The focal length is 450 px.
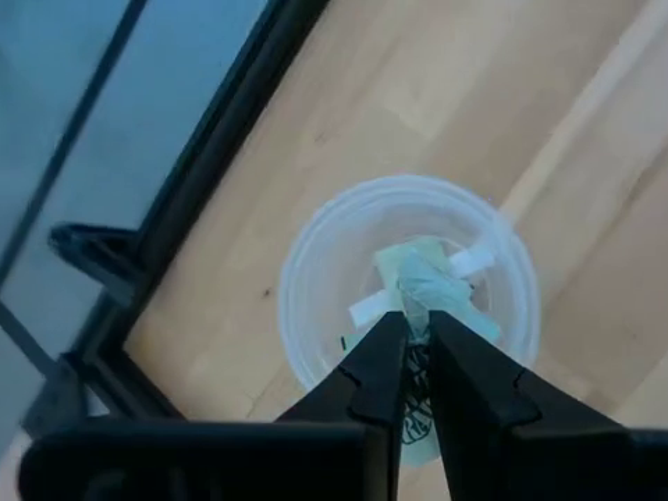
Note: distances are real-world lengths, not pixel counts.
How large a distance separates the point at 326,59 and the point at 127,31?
1.035 m

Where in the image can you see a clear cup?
[313, 279]

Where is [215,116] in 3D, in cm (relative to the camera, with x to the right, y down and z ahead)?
(-7.0, -7.9, 27.1)

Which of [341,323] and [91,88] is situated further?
[91,88]

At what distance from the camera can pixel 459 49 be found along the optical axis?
232 mm

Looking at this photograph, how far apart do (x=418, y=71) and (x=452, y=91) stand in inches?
0.89

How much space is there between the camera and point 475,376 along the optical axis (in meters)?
0.069

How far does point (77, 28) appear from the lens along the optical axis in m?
1.172

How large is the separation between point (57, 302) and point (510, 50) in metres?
1.215

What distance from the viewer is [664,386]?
0.611 ft

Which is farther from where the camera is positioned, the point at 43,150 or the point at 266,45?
the point at 43,150

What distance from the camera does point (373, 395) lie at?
6.4cm

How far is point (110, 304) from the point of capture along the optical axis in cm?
28.6

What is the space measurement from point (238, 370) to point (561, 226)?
7.65 inches

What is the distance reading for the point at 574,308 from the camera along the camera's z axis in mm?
202

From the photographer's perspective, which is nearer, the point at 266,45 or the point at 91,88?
the point at 266,45

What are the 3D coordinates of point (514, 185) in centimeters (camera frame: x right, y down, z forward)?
(8.9, -3.2, 21.7)

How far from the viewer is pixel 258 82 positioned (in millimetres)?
267
